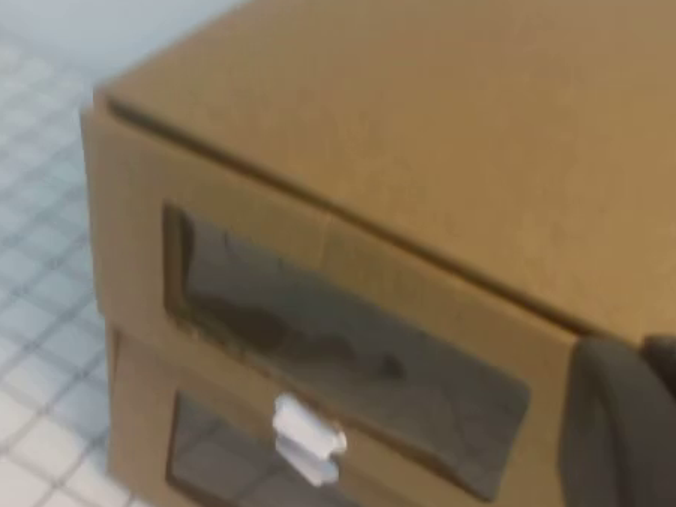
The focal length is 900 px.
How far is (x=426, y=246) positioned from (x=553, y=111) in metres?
0.13

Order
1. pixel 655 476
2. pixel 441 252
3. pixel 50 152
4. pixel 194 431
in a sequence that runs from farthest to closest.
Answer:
pixel 50 152
pixel 194 431
pixel 441 252
pixel 655 476

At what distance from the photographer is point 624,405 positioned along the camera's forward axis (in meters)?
0.10

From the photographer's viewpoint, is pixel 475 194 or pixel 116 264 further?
pixel 116 264

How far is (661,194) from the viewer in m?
0.40

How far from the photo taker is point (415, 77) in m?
0.46

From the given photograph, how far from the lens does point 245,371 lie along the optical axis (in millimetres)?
448

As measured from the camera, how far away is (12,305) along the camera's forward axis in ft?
2.35

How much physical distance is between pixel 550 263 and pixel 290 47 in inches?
7.40

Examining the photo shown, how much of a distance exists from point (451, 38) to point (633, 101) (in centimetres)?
9.9

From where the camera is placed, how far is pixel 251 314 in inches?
17.03

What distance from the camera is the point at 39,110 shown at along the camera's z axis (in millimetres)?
934

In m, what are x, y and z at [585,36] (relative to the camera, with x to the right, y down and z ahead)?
(0.136, -0.120, 0.511)

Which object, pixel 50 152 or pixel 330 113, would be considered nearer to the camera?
pixel 330 113

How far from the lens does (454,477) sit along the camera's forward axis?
0.41 meters

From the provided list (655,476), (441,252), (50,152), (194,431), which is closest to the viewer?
(655,476)

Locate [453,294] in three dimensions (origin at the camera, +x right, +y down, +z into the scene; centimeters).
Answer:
(4.4, 1.6, 35.1)

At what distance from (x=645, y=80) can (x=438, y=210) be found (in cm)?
17.3

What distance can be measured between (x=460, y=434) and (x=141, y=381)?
0.21 meters

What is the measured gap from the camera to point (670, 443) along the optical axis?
0.304 ft

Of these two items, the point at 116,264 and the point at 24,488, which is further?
the point at 24,488

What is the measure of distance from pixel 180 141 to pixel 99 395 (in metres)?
0.31

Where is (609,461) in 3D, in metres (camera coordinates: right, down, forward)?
(0.027, 0.021, 0.095)
